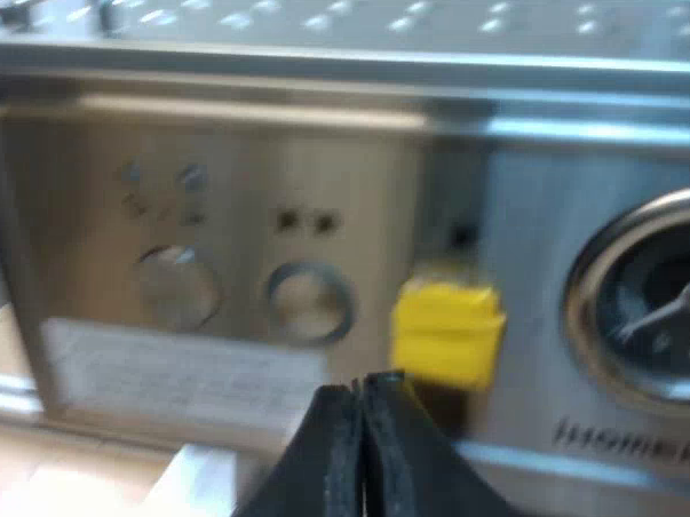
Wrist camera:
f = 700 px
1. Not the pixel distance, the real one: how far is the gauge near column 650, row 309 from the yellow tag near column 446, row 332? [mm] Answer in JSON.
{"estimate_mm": 39}
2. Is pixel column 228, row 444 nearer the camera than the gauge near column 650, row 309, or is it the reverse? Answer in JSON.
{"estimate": "gauge near column 650, row 309"}
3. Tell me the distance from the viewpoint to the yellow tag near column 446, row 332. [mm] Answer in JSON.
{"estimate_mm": 142}
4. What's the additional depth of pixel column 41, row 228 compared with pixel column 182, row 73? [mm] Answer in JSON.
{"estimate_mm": 24}
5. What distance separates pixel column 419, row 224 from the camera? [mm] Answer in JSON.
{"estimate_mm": 135}
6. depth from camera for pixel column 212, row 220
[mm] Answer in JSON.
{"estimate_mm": 146}
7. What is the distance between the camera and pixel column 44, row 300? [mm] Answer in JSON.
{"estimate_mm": 167}
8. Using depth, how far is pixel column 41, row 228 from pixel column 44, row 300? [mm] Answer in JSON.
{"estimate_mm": 20}
